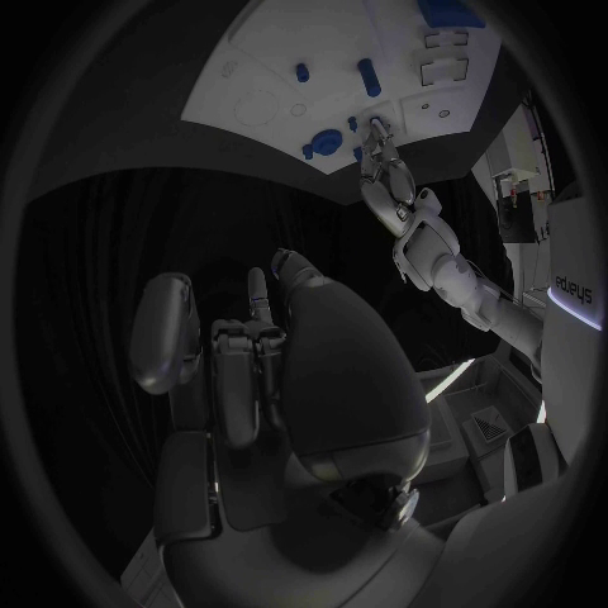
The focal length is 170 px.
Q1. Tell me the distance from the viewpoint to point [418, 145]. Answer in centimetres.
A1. I'd say 28.5 centimetres.

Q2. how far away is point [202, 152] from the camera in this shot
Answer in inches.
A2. The camera is 8.7 inches from point [202, 152].

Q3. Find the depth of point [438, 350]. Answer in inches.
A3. Around 42.0 inches.

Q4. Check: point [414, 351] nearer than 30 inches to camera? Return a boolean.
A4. False

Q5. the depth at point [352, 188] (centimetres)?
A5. Around 58.0 centimetres.

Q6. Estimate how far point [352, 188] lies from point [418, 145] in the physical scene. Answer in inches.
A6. Around 12.3 inches.

